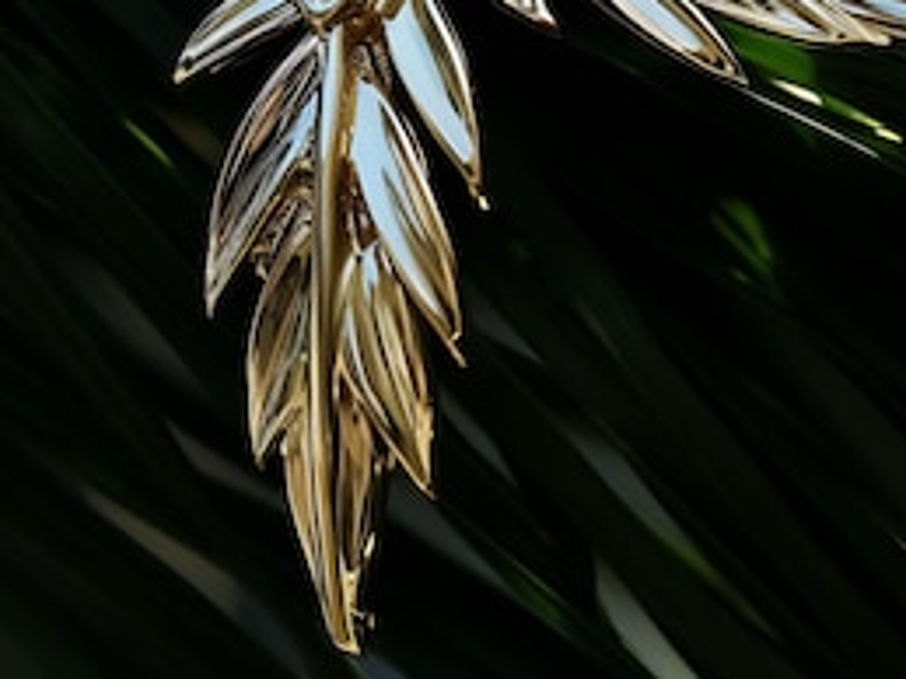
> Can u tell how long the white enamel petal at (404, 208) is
1.3 centimeters
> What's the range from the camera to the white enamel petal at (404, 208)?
18.2 centimeters
